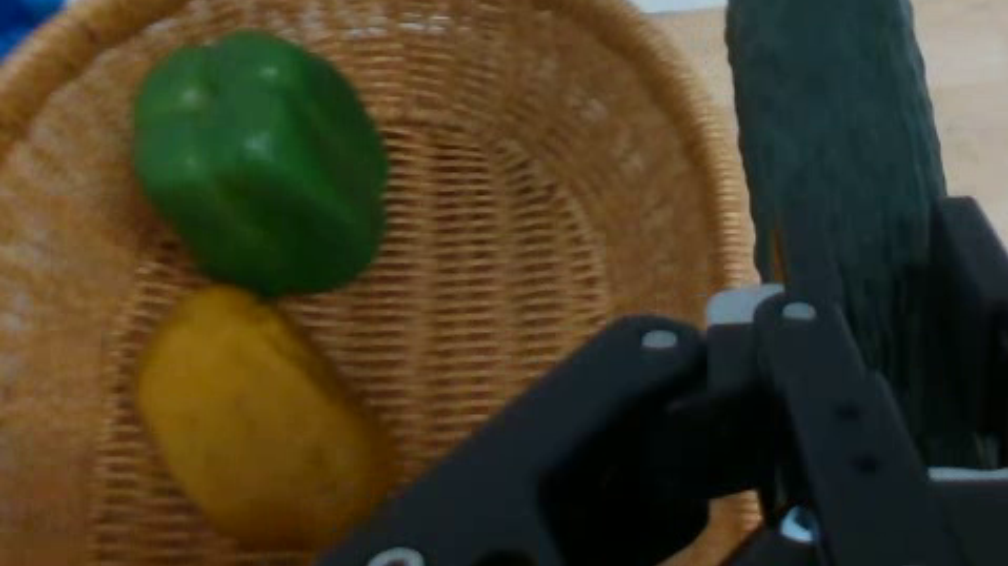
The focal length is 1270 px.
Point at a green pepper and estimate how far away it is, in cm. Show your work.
Pixel: (259, 148)
Opposite edges: (260, 34), (260, 293)
Size in the image = 293 - 34 = 259 px
Physical size ≈ 8.6 cm
Distance = focal length * physical size / size in the image = 1270 * 8.6 / 259 = 42.2 cm
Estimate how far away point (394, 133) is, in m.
0.472
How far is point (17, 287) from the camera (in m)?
0.433
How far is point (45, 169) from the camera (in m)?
0.437
